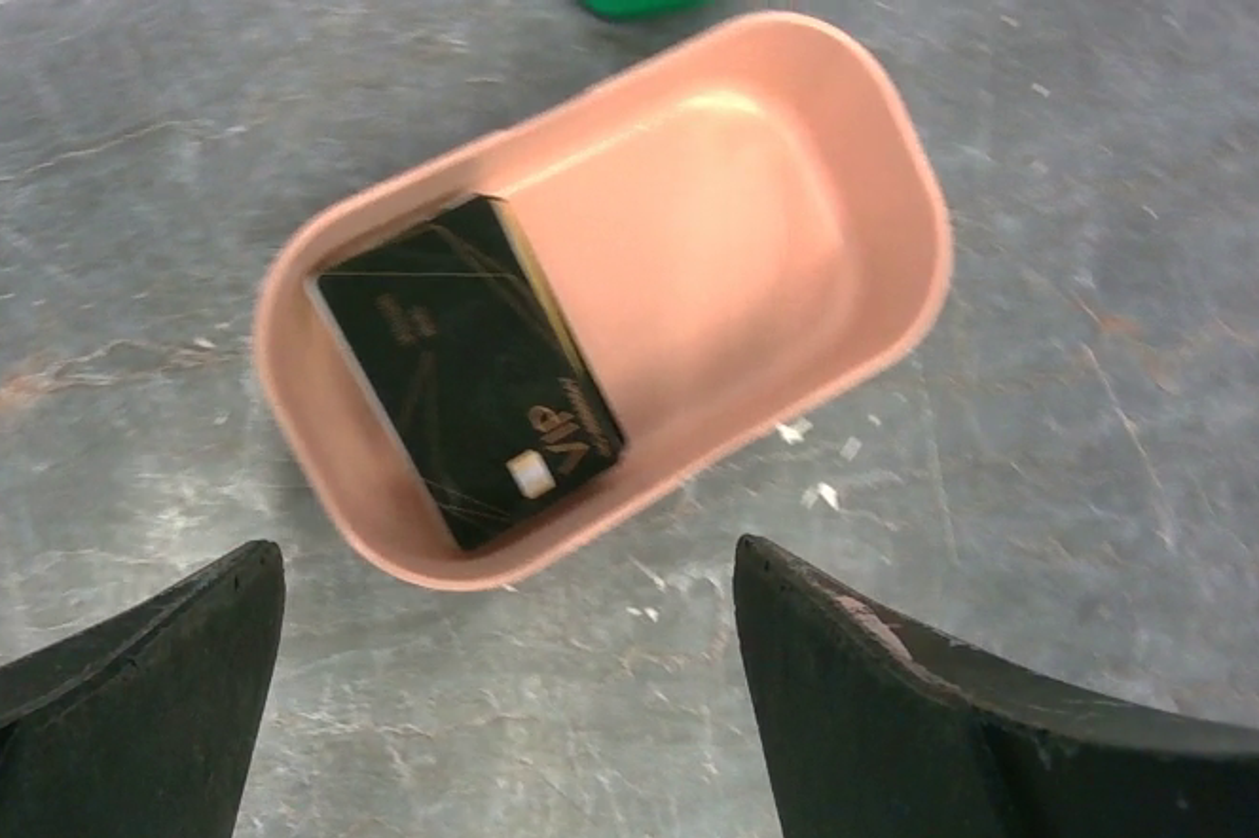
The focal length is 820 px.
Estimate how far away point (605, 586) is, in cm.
25.6
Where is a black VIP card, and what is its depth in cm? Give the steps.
Location: (438, 304)
Edges: (400, 233), (553, 501)
Apparent span = sqrt((553 - 400)^2 + (501 - 233)^2) = 309 px
True span: about 8.4 cm
Distance = focal length * true span / apparent span = 820 * 8.4 / 309 = 22.3 cm
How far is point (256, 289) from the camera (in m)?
0.233
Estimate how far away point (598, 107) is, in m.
0.220
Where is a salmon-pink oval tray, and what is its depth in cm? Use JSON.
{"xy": [723, 194], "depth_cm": 26.1}
